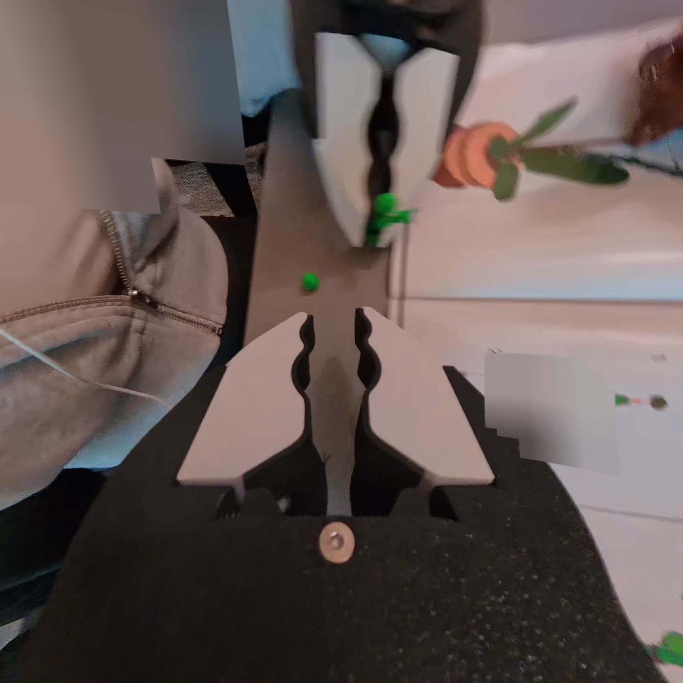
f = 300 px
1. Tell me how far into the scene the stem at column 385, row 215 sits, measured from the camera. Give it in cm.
That's 14.7 centimetres.
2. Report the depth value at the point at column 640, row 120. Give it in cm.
Depth: 16.9 centimetres.
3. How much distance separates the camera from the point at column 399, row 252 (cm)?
18.3 centimetres.
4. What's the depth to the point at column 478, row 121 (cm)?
Around 20.1 centimetres.
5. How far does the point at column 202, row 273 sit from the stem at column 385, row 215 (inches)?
7.5 inches
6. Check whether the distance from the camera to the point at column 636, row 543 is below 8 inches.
yep
